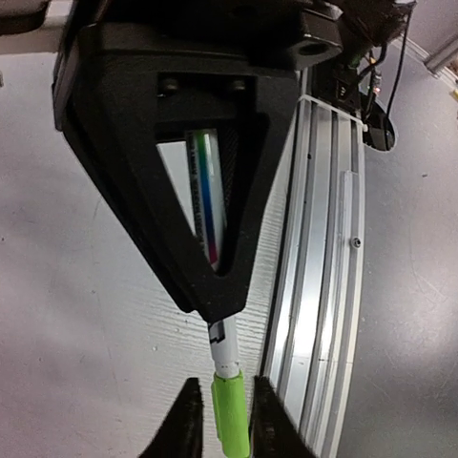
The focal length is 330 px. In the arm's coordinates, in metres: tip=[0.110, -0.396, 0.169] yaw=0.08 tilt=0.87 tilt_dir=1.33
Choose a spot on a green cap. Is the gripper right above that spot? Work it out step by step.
Green cap: pixel (227, 390)
Spot straight below the gripper: (220, 383)
Error right in the picture ≈ 0.003 m
Error up in the picture ≈ -0.003 m
Picture right, in the arm's axes = (cos(yaw), sin(yaw)) = (cos(0.08), sin(0.08)) = (0.997, 0.080)
Picture up, in the arm's axes = (-sin(yaw), cos(yaw)) = (-0.080, 0.997)
Move = error right × picture right + error up × picture up = 0.003 × (0.997, 0.080) + (-0.003) × (-0.080, 0.997) = (0.003, -0.003) m
Goal = tip + move = (0.110, -0.396) + (0.003, -0.003) = (0.113, -0.399) m
Length of the move = √(0.003² + (-0.003)²) = 0.004 m
Lined up (within 0.02 m)? 0.004 < 0.02, so yes
